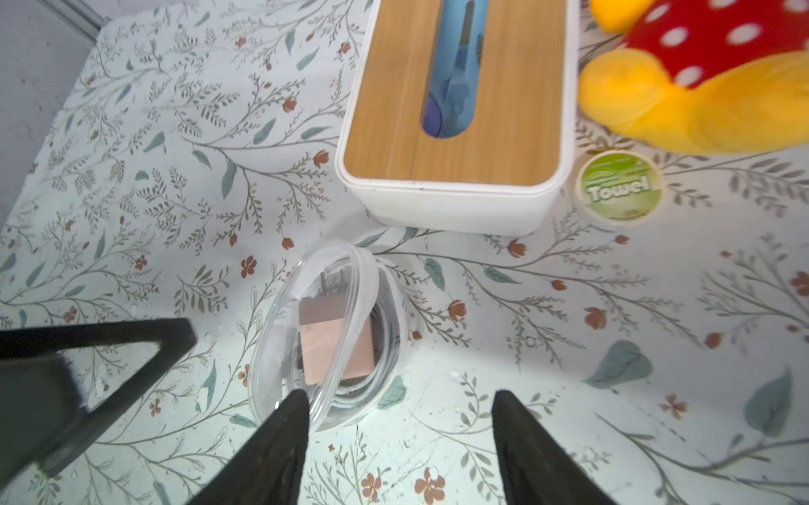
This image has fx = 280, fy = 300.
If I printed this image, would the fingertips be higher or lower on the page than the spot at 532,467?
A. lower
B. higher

B

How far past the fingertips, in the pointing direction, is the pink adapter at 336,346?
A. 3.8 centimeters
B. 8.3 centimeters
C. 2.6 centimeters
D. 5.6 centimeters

D

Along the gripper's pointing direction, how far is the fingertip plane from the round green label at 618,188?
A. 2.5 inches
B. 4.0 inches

B

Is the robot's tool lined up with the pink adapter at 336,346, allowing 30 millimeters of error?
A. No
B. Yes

A

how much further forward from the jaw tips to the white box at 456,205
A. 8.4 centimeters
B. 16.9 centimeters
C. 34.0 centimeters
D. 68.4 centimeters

A

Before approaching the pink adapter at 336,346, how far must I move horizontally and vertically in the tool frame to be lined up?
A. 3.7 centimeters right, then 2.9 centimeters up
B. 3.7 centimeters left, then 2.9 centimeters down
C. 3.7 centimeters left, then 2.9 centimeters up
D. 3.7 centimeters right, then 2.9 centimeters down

B

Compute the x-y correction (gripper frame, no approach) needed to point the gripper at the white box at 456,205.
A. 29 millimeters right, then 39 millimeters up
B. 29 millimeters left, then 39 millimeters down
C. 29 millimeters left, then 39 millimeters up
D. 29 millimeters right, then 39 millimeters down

A

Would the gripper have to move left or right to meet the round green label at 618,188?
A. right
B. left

A

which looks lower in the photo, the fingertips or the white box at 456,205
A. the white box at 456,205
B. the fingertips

B

